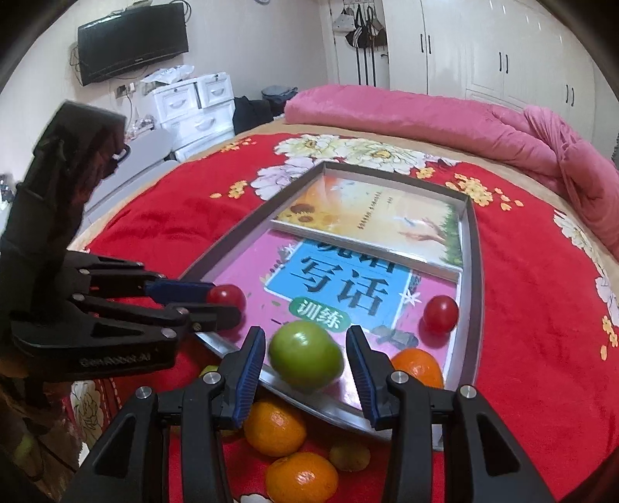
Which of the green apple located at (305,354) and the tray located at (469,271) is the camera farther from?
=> The tray.
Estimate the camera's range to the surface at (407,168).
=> 35.1cm.
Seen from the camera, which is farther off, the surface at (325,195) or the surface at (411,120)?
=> The surface at (411,120).
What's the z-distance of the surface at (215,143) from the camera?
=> 126.1cm.
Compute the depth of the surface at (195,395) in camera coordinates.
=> 6.5cm.
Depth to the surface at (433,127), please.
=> 48.0cm.
